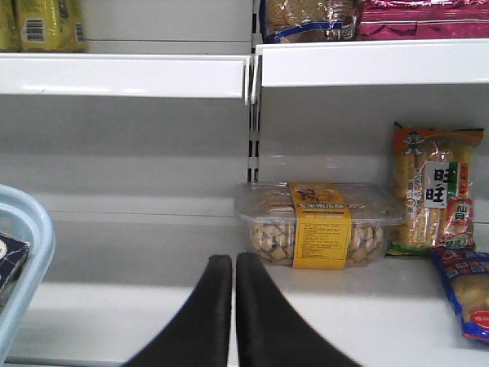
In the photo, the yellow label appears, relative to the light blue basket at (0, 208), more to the right.
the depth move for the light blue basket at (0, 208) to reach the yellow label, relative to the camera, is farther
